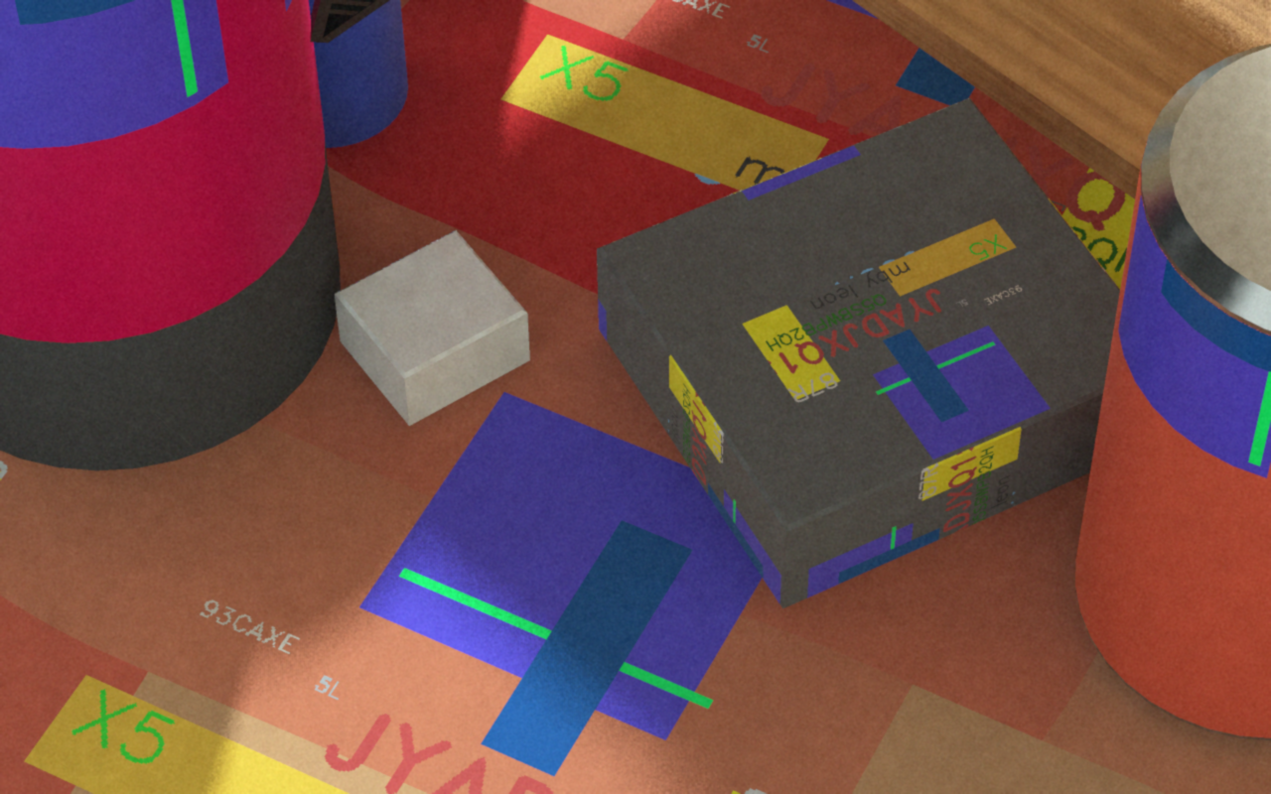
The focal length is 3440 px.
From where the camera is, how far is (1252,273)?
0.533m

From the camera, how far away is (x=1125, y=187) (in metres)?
0.703

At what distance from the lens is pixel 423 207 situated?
2.307 feet

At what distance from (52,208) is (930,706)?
182 millimetres

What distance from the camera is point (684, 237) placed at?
663 millimetres

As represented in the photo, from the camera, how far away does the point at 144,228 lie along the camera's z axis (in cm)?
61.1

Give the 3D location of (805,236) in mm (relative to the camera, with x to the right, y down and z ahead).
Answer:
(33, -31, 663)

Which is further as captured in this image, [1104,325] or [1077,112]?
[1077,112]

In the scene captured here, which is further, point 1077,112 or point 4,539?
point 1077,112

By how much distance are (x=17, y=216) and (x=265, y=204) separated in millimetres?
48

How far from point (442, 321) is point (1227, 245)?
0.182 m

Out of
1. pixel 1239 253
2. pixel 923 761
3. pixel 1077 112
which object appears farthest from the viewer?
pixel 1077 112

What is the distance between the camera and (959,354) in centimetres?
64.5

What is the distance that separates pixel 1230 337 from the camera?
0.538m

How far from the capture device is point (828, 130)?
2.346ft

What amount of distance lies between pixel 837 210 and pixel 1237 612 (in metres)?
0.124

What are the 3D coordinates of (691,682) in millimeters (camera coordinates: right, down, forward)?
(10, 53, 633)
